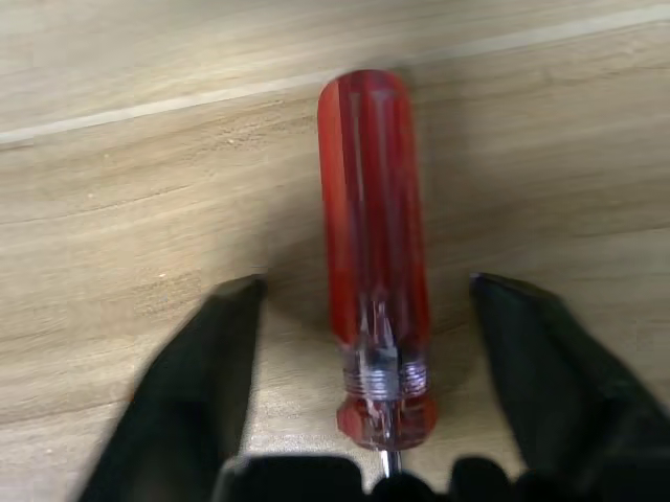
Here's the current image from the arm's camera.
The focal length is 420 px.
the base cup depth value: No base cup in this image
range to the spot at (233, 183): 11.4 centimetres
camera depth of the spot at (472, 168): 10.8 centimetres
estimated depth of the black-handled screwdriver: Not found
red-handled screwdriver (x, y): (375, 240)
